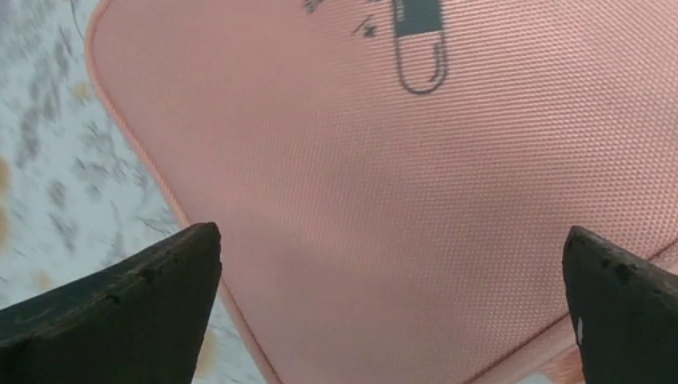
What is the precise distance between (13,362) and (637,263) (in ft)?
0.343

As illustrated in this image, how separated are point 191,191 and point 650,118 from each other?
16.4cm

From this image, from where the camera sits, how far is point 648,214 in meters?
0.156

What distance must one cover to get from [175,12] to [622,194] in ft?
0.588

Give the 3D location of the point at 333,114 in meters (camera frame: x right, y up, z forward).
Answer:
(-0.001, 0.027, 0.196)

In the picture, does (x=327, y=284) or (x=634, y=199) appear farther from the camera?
(x=327, y=284)

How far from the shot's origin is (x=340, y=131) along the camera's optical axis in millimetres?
195

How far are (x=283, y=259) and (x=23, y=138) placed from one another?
0.314m

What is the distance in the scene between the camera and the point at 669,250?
0.155 metres

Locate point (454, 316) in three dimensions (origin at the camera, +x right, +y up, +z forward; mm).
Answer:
(37, -40, 182)

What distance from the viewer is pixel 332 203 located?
198 millimetres

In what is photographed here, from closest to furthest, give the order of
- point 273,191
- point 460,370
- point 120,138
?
point 460,370
point 273,191
point 120,138

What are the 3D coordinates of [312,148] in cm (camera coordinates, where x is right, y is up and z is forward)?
(-0.9, 1.5, 20.0)

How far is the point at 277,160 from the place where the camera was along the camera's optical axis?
0.208m

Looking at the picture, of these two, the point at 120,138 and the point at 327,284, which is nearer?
the point at 327,284

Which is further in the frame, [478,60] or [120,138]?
[120,138]

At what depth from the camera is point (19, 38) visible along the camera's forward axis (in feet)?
1.429

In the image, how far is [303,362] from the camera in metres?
0.210

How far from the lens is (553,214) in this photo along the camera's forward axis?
0.166 metres

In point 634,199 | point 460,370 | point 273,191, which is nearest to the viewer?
point 634,199

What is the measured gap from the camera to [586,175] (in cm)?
16.1

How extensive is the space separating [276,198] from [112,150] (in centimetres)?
22.7

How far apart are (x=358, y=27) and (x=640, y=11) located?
3.45 inches
